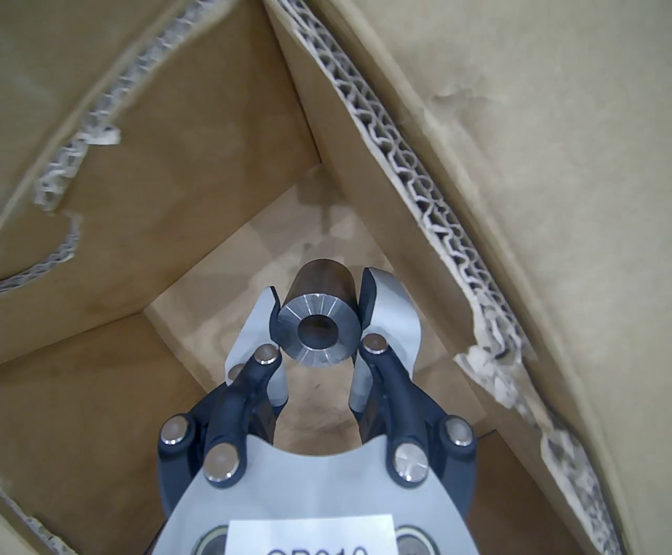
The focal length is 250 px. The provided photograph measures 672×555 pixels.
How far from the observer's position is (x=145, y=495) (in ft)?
0.547

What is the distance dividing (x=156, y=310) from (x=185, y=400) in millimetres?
87

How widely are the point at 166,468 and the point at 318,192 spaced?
187 mm

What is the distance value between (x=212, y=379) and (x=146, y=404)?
0.055 meters

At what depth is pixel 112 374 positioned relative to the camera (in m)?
0.198

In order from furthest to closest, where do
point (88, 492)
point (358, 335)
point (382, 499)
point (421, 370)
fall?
1. point (421, 370)
2. point (88, 492)
3. point (358, 335)
4. point (382, 499)

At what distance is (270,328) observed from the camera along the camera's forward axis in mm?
100

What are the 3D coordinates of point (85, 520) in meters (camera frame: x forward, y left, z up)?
(0.132, 0.144, -0.145)

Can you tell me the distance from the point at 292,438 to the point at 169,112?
0.274 metres

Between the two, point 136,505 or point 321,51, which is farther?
point 136,505

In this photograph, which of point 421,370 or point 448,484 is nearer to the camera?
point 448,484

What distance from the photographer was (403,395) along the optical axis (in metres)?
0.072

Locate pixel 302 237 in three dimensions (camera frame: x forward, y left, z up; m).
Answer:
(0.213, 0.022, 0.030)

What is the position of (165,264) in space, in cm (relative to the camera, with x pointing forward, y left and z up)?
(18.1, 11.7, 0.7)

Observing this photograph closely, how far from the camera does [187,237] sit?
0.544 ft

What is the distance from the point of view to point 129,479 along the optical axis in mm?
166

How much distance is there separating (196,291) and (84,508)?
0.519ft

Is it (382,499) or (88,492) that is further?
(88,492)

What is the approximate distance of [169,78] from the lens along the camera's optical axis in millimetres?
65

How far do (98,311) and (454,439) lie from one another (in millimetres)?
226

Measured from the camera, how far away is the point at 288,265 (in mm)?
219

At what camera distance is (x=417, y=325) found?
0.318 feet

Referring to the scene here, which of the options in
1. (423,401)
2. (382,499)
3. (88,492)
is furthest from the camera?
(88,492)
